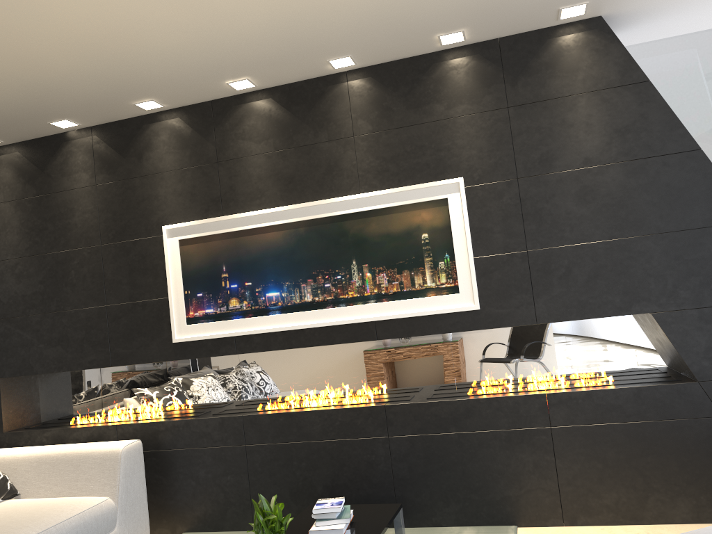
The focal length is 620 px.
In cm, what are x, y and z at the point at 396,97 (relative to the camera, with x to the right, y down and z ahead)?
(26, -107, 388)

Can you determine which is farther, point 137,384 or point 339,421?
point 137,384

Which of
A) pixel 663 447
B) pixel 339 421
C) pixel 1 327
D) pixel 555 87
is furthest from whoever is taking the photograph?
pixel 1 327

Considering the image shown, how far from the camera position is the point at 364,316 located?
386 cm

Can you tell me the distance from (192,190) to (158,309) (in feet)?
2.81

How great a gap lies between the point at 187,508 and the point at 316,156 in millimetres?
2506

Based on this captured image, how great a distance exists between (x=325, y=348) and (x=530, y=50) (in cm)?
234

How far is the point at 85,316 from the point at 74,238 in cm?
57

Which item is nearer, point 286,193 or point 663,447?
point 663,447

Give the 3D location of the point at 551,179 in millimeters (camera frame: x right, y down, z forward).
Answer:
(1146, -517, 3622)

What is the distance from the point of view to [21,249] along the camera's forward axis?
15.0 feet

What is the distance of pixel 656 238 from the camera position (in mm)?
3463

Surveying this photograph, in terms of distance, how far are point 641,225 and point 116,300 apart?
3.45m

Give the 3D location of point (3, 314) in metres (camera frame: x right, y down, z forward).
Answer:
(-2.63, 0.36, 4.60)

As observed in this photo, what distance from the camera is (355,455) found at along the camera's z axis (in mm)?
3859

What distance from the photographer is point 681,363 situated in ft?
11.6

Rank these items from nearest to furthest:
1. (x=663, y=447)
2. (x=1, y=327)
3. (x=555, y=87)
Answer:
(x=663, y=447) → (x=555, y=87) → (x=1, y=327)

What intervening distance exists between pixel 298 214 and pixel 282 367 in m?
1.14

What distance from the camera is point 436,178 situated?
150 inches

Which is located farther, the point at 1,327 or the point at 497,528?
the point at 1,327

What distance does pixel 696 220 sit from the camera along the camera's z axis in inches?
134

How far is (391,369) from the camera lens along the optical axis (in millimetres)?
4201

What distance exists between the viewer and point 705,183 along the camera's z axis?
341 cm
